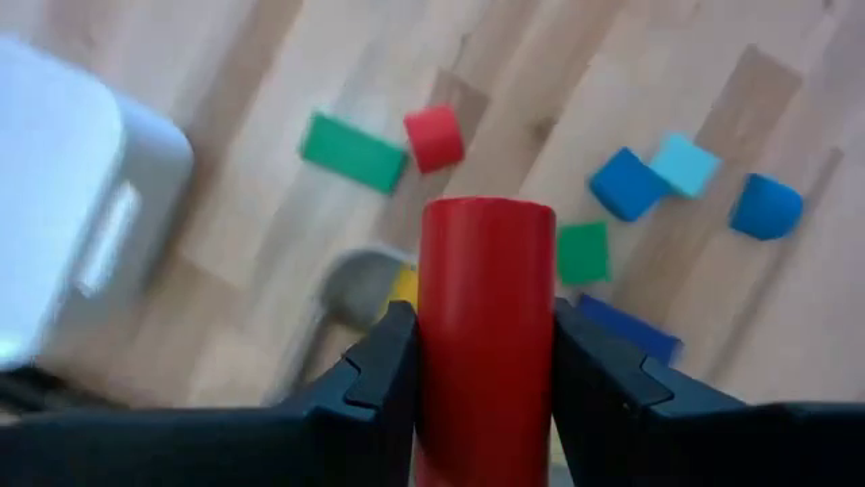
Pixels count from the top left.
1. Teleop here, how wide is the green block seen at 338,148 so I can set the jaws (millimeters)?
28 mm
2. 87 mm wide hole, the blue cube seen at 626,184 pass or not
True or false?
true
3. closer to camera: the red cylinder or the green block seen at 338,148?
the red cylinder
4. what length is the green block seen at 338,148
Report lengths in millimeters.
63 mm
